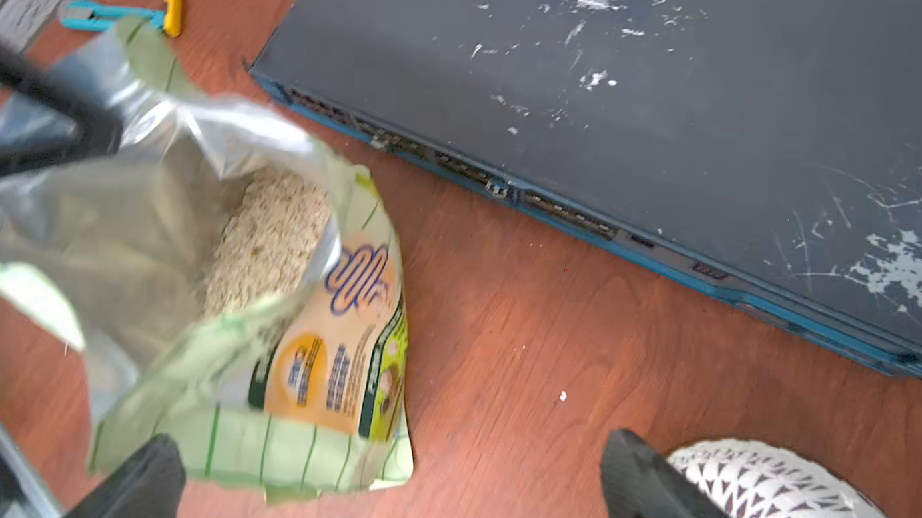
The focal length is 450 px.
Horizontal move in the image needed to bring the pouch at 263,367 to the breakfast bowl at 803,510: right.
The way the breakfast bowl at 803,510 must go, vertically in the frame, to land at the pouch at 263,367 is up.
